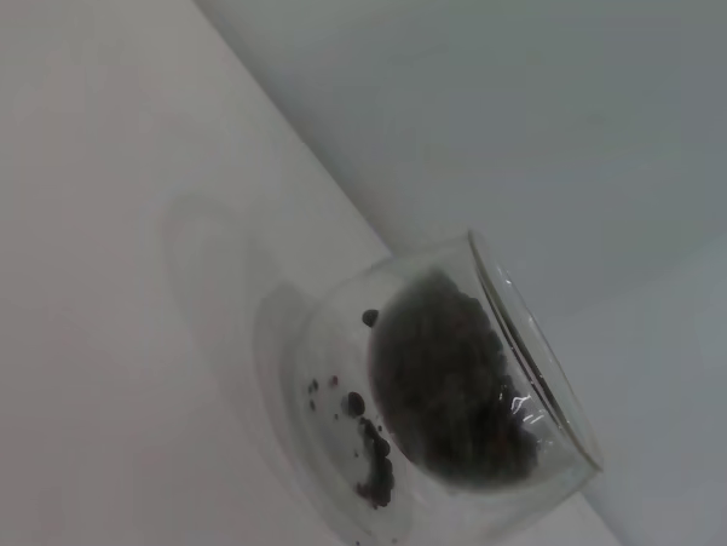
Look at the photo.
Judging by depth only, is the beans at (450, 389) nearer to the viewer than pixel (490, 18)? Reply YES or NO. YES
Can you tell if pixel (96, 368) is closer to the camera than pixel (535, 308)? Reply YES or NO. YES
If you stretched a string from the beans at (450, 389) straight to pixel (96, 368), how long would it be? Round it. 10 cm
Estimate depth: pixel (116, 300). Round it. 19 cm
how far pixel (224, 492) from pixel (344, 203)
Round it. 27 cm
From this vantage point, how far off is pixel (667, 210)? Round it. 51 cm
